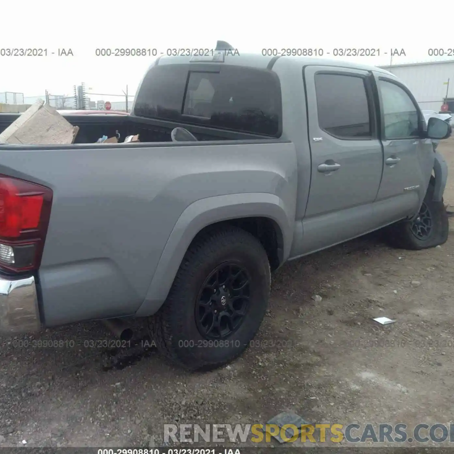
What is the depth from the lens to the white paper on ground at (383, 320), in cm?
352.0
